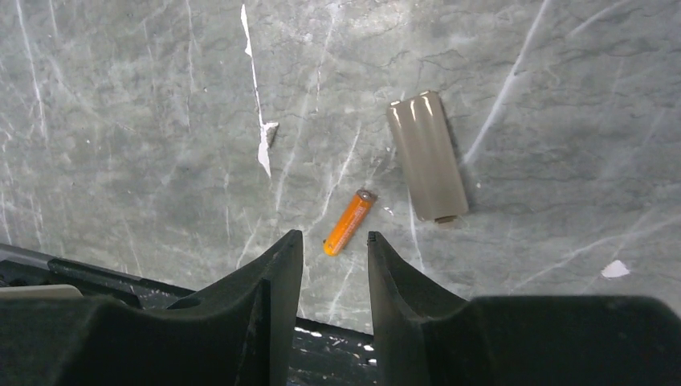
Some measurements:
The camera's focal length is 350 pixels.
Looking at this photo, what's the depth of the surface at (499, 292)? approximately 17.6 centimeters
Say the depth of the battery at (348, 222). approximately 18.5 centimeters
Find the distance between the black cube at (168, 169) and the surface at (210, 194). can't see any black cube
